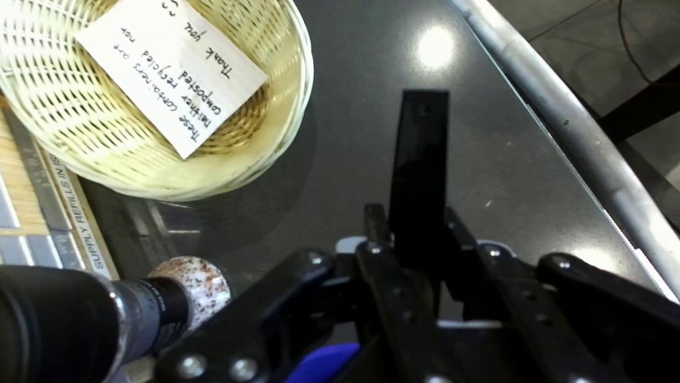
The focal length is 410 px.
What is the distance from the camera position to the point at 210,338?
0.088 m

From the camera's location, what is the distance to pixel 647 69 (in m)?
1.119

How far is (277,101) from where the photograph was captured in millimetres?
256

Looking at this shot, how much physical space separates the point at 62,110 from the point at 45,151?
0.112 feet

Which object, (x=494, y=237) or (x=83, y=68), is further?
(x=83, y=68)

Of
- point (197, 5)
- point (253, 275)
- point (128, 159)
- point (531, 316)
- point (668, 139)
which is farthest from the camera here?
point (668, 139)

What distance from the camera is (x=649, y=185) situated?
102.7 cm

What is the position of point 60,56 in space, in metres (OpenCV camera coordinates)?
(-0.190, -0.092, 0.277)

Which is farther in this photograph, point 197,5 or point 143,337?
point 197,5

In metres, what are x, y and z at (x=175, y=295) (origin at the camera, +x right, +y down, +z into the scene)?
(-0.089, 0.056, 0.220)

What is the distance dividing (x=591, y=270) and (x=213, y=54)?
254mm

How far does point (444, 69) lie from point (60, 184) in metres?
0.259

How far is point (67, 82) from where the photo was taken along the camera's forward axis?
26.9cm

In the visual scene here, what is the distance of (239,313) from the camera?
0.315ft

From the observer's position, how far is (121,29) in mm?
286

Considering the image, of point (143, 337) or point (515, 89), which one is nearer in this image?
point (143, 337)

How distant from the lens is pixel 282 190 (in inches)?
10.67

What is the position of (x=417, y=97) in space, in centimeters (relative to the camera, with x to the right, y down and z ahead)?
(3.0, -3.7, 15.9)

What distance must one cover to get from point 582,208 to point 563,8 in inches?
47.30

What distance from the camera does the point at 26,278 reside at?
0.135 metres

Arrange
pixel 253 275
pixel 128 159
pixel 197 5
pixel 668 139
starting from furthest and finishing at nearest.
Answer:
pixel 668 139, pixel 197 5, pixel 253 275, pixel 128 159

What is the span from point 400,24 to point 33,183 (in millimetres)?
248

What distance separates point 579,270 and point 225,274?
21.1 cm
